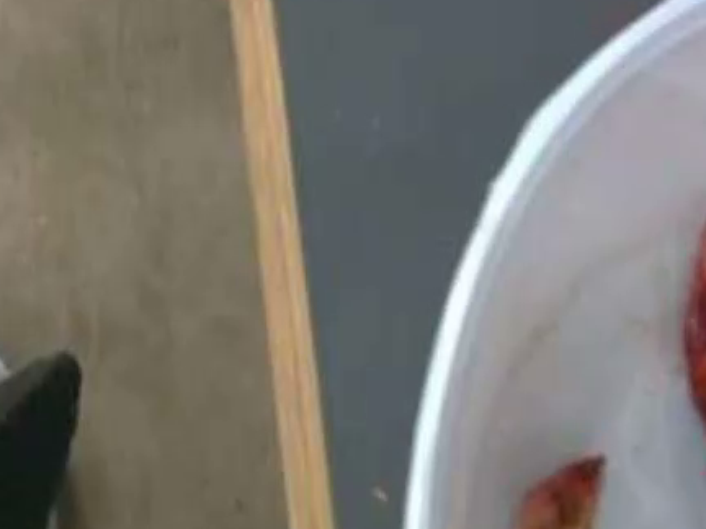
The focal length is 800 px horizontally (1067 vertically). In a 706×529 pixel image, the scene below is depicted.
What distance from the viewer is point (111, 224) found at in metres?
1.086

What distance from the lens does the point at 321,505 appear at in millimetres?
265

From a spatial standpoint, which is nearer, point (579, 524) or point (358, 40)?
point (579, 524)

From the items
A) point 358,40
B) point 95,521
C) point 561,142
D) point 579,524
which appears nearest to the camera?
point 561,142

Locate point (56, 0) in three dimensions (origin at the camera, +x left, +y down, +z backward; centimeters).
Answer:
(42.2, -27.9, -115.6)

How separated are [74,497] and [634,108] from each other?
37.15 inches

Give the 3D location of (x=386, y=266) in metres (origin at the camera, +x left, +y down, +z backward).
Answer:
(-0.012, 0.001, -0.282)

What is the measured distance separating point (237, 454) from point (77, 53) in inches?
19.11

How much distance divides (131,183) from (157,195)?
0.038 metres

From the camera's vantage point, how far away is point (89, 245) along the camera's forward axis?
1.079 metres

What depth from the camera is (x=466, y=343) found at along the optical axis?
0.621 ft

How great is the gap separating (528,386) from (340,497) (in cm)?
6.9

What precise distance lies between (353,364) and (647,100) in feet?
0.372

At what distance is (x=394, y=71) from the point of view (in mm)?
299

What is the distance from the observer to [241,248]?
109.1cm

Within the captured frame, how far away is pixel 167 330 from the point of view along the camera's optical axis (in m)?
1.058

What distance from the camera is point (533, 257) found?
8.71 inches

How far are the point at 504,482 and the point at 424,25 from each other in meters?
0.129

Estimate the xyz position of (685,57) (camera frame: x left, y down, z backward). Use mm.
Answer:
(-87, -40, -214)

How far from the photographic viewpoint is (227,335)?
1061 mm

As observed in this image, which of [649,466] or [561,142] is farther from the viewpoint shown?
[649,466]

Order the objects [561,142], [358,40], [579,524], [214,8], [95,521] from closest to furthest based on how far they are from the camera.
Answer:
1. [561,142]
2. [579,524]
3. [358,40]
4. [95,521]
5. [214,8]

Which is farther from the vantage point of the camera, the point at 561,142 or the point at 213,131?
the point at 213,131
